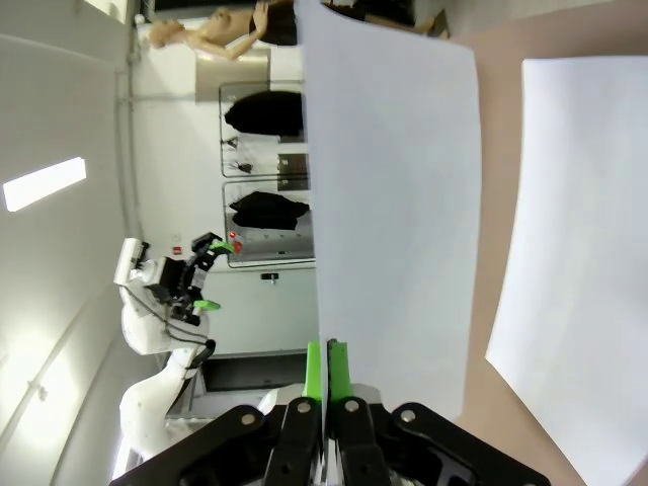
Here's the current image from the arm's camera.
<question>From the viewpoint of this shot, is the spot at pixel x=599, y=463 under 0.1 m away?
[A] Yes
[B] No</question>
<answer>B</answer>
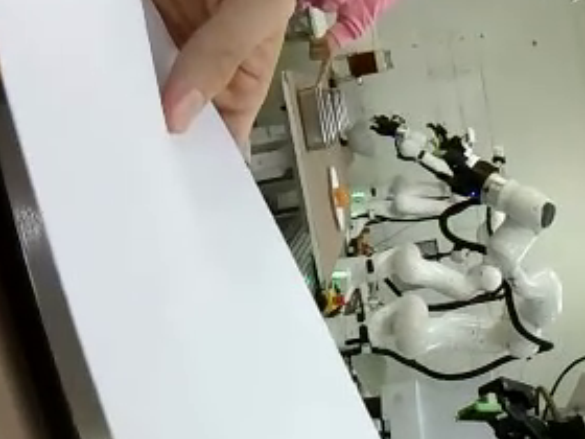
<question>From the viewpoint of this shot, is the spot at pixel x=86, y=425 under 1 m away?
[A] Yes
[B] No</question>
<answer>A</answer>
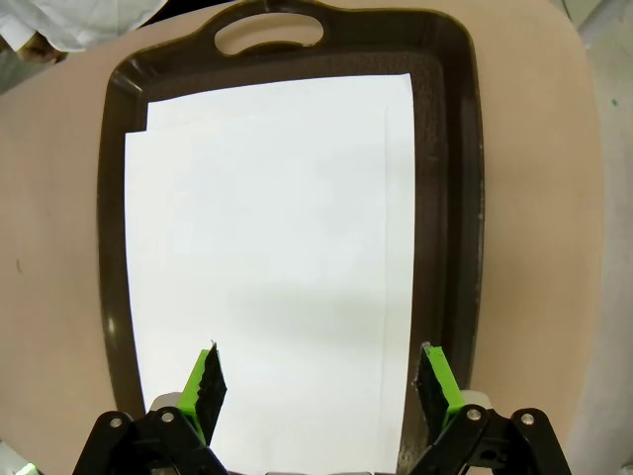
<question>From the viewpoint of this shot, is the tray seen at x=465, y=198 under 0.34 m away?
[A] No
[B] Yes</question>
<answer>B</answer>
